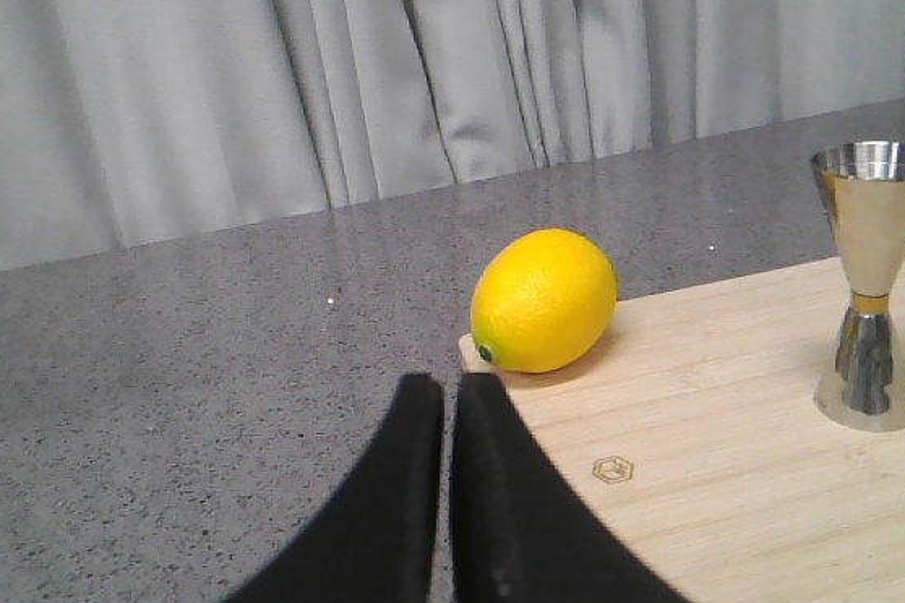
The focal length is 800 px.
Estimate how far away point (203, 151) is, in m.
0.721
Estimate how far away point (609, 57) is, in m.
0.775
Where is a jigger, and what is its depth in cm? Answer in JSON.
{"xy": [876, 185], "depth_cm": 30.1}
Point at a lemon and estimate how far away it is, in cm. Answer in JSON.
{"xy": [549, 290], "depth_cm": 38.5}
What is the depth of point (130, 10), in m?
0.684
